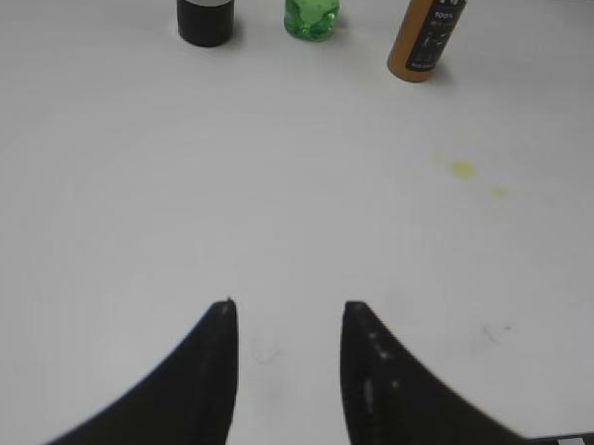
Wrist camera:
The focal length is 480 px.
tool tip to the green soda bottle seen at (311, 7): 44.6 centimeters
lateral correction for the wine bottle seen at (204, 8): left
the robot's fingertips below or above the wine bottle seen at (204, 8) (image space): below
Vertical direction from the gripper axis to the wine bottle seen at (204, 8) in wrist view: up
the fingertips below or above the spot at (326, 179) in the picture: below
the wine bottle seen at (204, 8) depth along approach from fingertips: 40.6 centimeters
